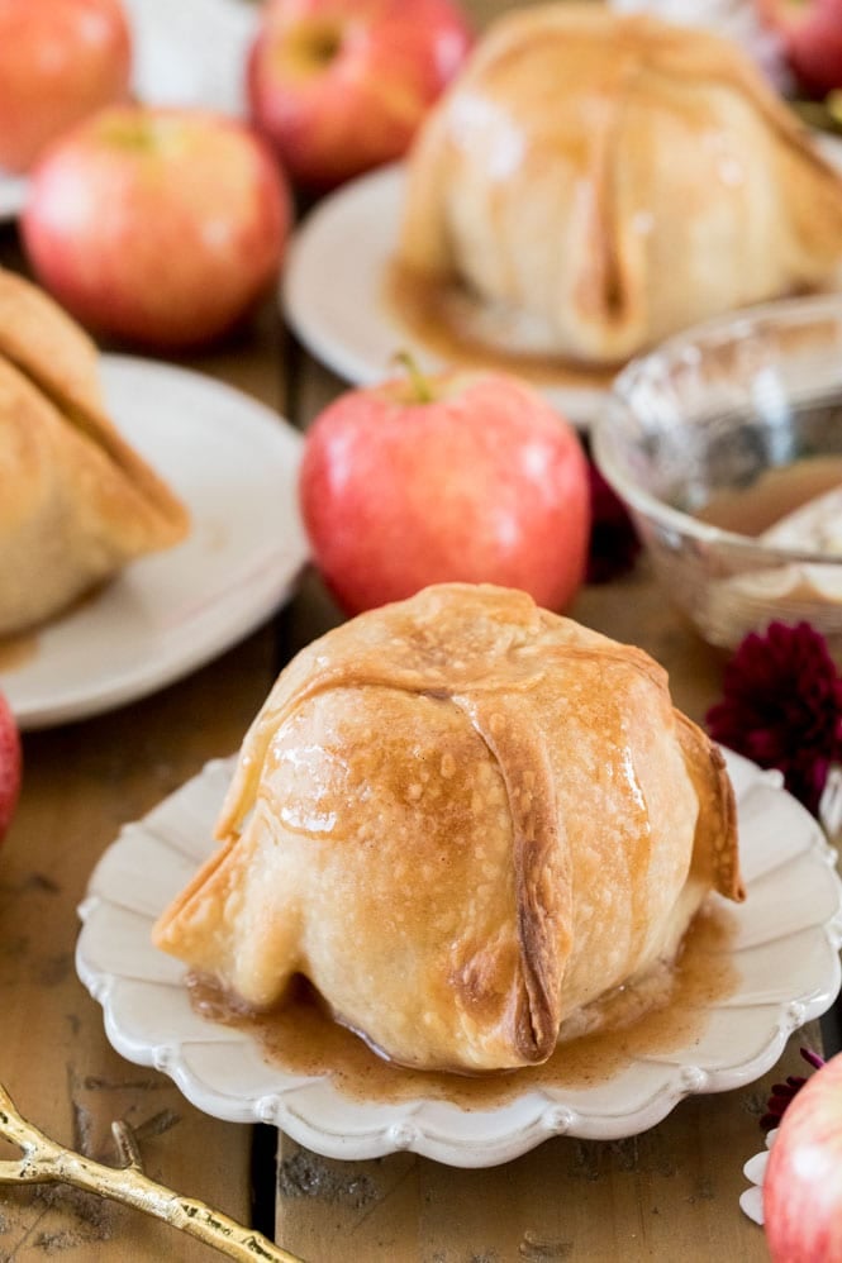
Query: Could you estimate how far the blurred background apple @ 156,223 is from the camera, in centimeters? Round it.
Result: ~82 cm
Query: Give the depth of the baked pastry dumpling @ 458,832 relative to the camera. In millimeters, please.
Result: ~528 mm
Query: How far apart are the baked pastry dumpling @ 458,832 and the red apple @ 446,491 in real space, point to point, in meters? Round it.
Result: ~0.15 m
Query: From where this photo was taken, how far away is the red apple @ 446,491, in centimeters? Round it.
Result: ~66 cm
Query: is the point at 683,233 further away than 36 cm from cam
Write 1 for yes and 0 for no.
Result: 1
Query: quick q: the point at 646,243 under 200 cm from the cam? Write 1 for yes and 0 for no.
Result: 1
